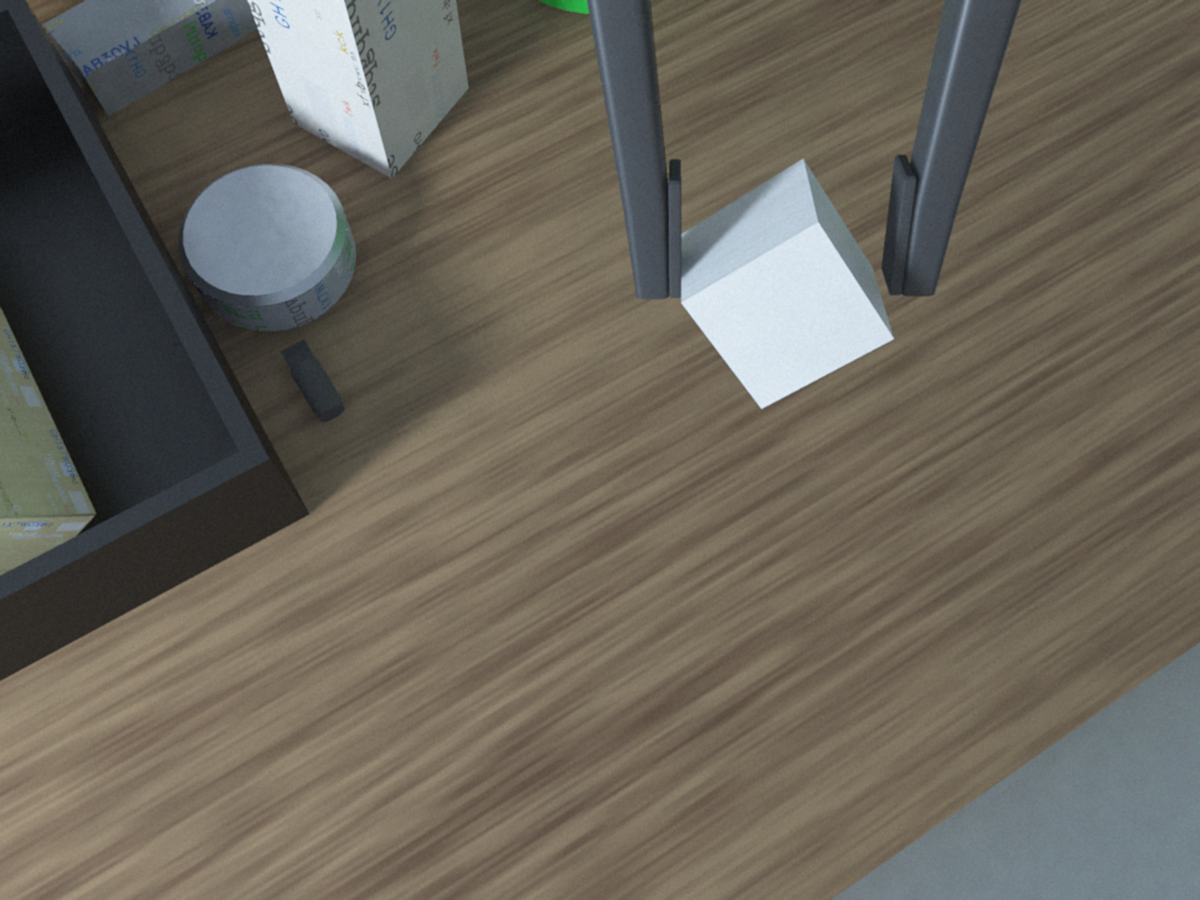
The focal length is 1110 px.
Camera-to-can @ (x=268, y=247) range? I need it in cm. about 55.8 cm
How far away does the plug @ (x=313, y=382) sit from the point where this was shot? I need it in cm. about 55.5 cm
Work out how far the plug @ (x=313, y=382) is from the can @ (x=268, y=247). I need it in cm. about 7.2 cm
does the block @ (x=782, y=286) exceed 9 cm in distance from the camera yep
What distance is the surface at (x=809, y=371) from the camera at? I need it in cm. about 21.5 cm
How far off is the surface at (x=809, y=371) from the block @ (x=782, y=286)? I need it in cm. about 2.0 cm
Which lies at the greater depth: the surface at (x=683, y=273) or the surface at (x=34, y=626)? the surface at (x=34, y=626)
Say the depth of the surface at (x=1060, y=295). I need it in cm. about 59.4 cm
